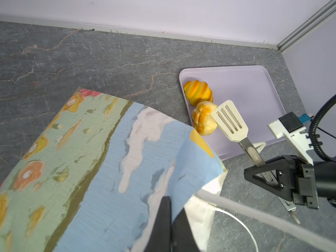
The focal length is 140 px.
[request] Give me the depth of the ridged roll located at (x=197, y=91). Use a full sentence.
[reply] The distance between the lens and the ridged roll located at (x=197, y=91) is 38.0 cm.
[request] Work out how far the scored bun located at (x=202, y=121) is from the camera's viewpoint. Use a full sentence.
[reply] Looking through the camera, the scored bun located at (x=202, y=121) is about 36.0 cm away.
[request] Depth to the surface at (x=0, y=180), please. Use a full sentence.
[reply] From the lens, the surface at (x=0, y=180) is about 25.6 cm away.
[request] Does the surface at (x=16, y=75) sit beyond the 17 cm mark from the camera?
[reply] Yep.
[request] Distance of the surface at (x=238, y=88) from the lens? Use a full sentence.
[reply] From the lens, the surface at (x=238, y=88) is about 48.3 cm away.
